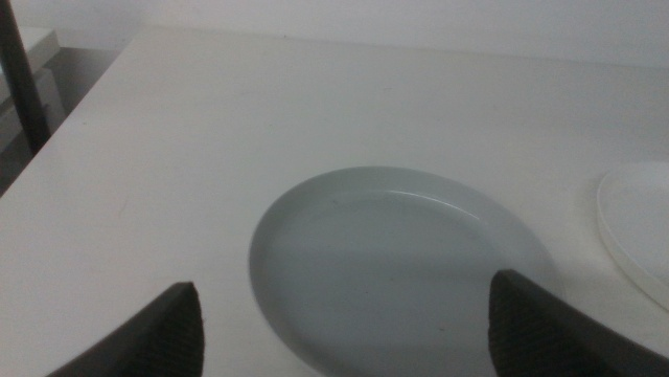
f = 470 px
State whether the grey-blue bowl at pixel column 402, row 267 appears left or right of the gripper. Right!
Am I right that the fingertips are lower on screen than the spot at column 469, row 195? Yep.
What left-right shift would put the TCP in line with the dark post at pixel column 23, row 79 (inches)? From here, 9.8 inches left.
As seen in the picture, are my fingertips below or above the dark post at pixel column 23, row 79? In the picture, the fingertips are below the dark post at pixel column 23, row 79.
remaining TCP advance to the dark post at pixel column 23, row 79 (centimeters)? 28.6 centimeters from the fingertips.
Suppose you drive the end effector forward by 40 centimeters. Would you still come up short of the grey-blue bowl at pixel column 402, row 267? Nope.
